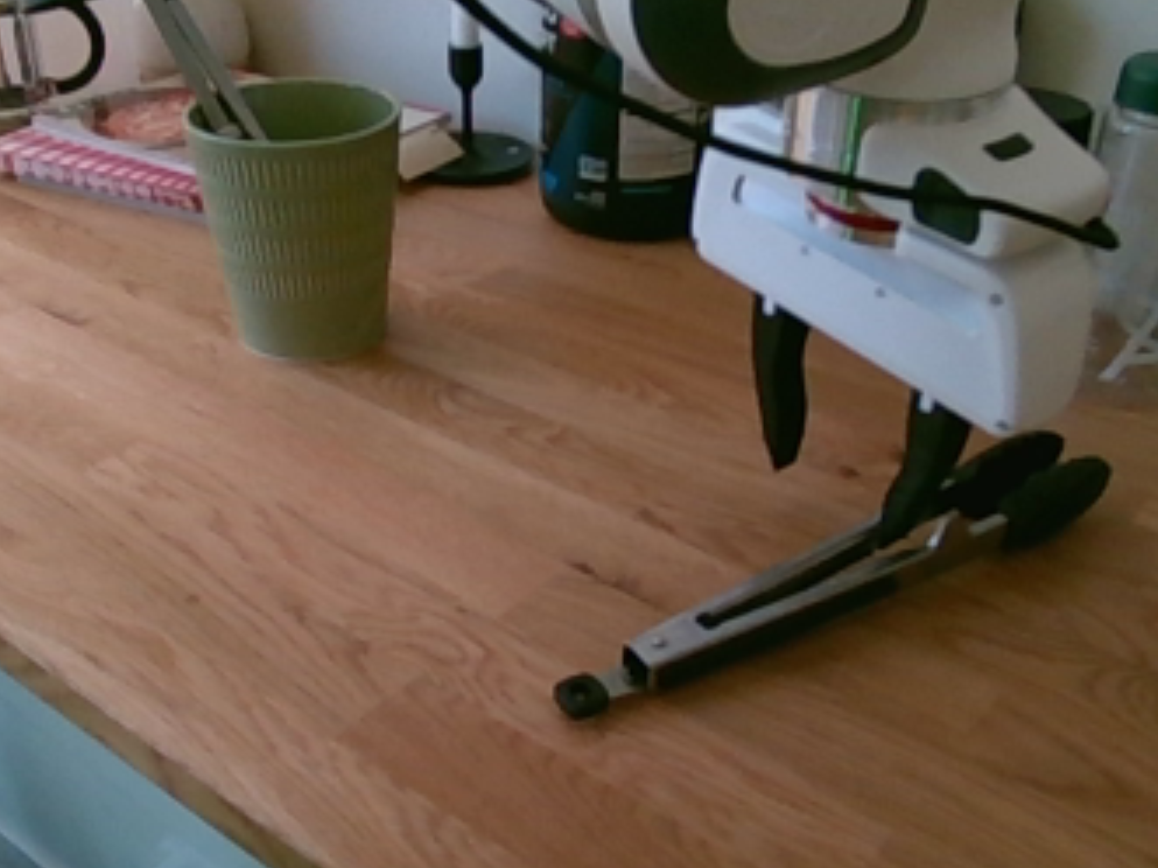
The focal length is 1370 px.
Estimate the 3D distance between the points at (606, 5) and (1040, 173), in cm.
17.3
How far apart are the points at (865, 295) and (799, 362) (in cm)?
8.9
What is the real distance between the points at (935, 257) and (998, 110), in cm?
6.0
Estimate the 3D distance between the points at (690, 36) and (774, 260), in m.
0.19
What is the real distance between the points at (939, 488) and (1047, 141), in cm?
16.1
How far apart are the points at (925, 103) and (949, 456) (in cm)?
16.1
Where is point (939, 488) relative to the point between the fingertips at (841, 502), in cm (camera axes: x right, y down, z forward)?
3.1, -0.8, -5.8
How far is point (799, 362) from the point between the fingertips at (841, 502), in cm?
7.1
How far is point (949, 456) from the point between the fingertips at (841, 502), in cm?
8.2
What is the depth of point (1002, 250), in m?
0.49
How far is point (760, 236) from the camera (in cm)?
62.0
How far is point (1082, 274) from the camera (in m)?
0.52
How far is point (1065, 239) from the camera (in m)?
0.52
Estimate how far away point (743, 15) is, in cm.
44.1
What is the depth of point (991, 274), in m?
0.50
